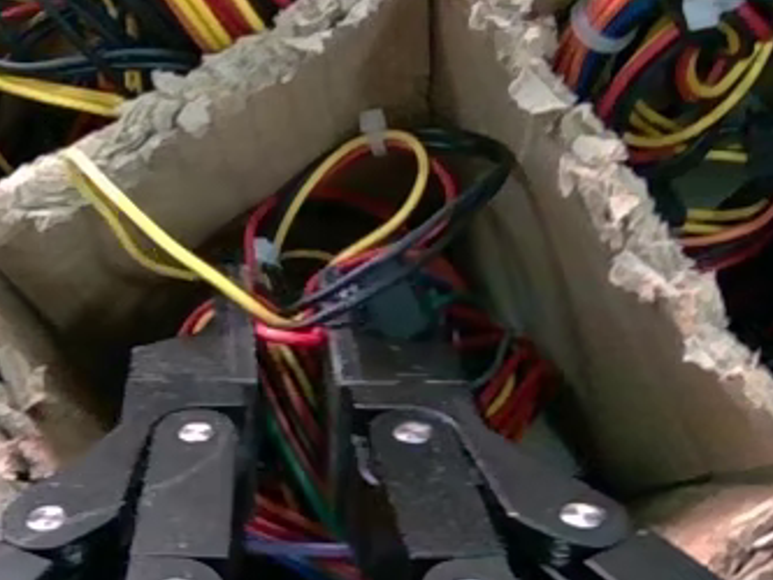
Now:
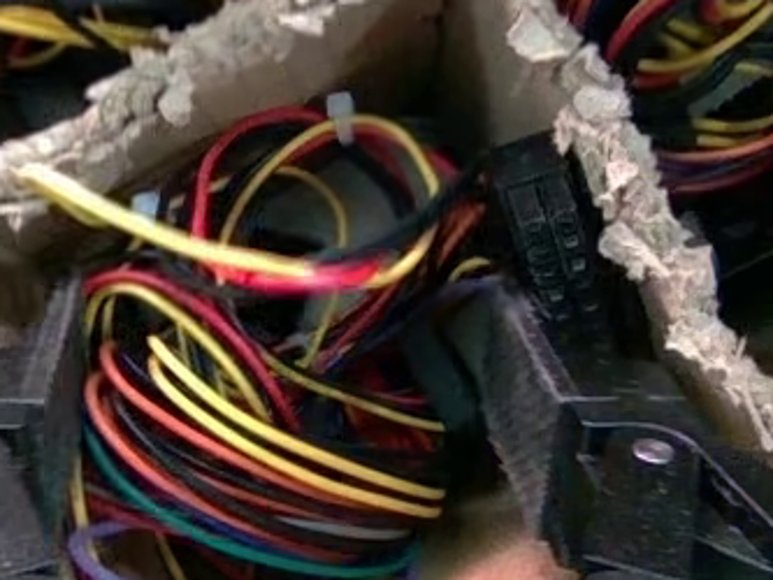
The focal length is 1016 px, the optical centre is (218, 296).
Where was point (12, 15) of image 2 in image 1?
[64, 93]
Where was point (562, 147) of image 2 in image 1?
[566, 191]
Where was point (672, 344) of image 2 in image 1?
[688, 357]
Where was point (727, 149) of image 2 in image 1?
[717, 234]
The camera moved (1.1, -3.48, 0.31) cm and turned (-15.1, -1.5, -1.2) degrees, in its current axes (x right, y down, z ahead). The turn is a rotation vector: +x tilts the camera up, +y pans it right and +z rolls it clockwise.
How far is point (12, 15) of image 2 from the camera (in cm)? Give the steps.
Same point in image 1: (64, 93)
Lens distortion: small
Corrected for the turn = (64, 93) rotated by (15.1, 1.5, 1.2) degrees = (86, -210)
Parallax in y = -210 - 15 = -225 px
Pixels from centre = -210 - 296 = -506 px
Depth = (focal length × move down - pixels from centre × move ahead) / parallax = (1016 × (-3.48) - (-506) × 0.31) / (-225) = (-3535.68 - (-156.86)) / (-225) = -3378.82 / (-225) = 15.0 cm
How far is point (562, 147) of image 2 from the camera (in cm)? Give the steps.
Same point in image 1: (566, 191)
Lens distortion: small
Corrected for the turn = (566, 191) rotated by (15.1, 1.5, 1.2) degrees = (625, -88)
Parallax in y = -88 - 147 = -235 px
Pixels from centre = -88 - 296 = -384 px
Depth = (focal length × move down - pixels from centre × move ahead) / parallax = (1016 × (-3.48) - (-384) × 0.31) / (-235) = (-3535.68 - (-119.04)) / (-235) = -3416.64 / (-235) = 14.5 cm
